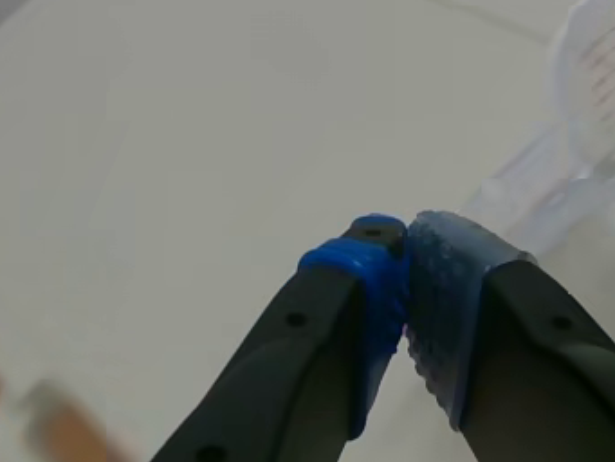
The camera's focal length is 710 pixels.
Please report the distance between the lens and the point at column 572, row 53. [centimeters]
roughly 31.2 cm
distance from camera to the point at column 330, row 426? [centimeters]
roughly 9.5 cm
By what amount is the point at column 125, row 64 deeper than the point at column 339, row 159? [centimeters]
roughly 7.6 cm
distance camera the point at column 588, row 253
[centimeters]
roughly 26.9 cm
